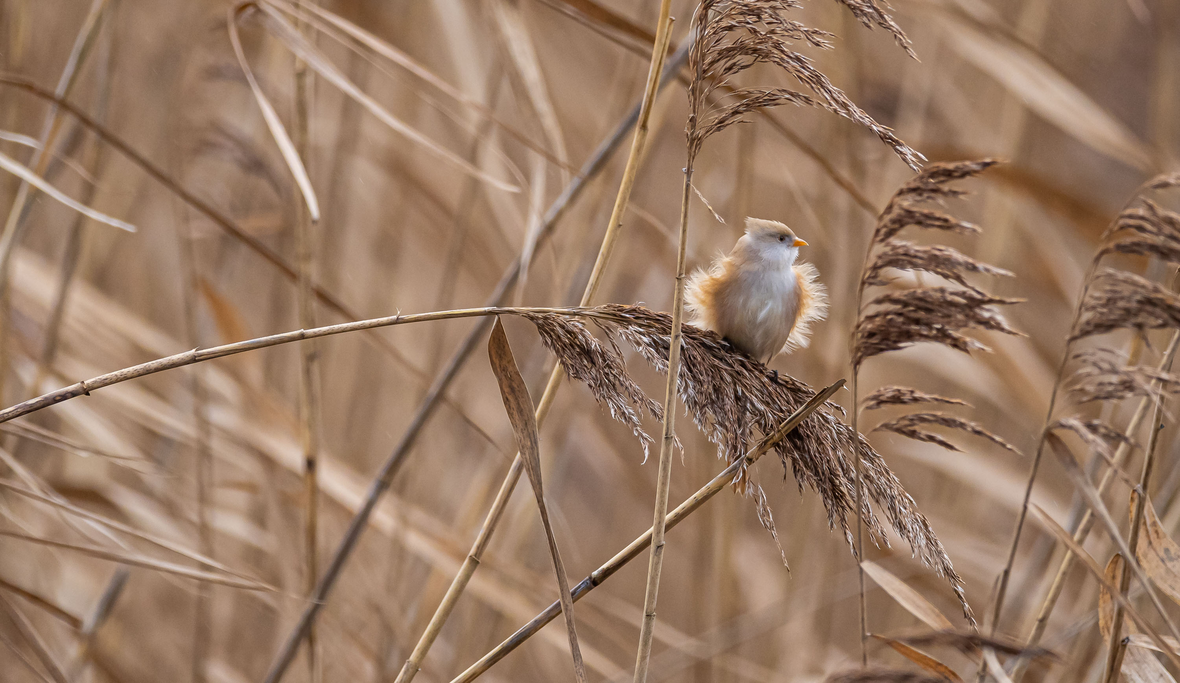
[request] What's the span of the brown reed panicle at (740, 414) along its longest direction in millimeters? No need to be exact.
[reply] 254 millimeters
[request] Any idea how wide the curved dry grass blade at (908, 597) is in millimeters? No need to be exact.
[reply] 9 millimeters
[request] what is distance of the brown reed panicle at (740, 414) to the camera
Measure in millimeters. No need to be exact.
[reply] 507 millimeters
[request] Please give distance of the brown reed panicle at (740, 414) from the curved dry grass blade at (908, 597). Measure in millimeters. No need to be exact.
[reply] 119 millimeters
